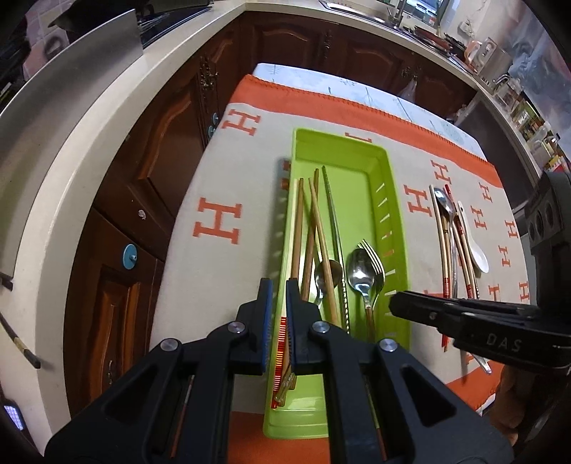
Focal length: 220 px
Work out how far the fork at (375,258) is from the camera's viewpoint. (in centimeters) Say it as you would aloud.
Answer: Twenty-one centimetres.
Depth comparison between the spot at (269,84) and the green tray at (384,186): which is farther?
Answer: The spot at (269,84).
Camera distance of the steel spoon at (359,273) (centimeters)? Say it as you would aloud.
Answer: Twenty centimetres.
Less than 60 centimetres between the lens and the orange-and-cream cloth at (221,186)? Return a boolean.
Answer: True
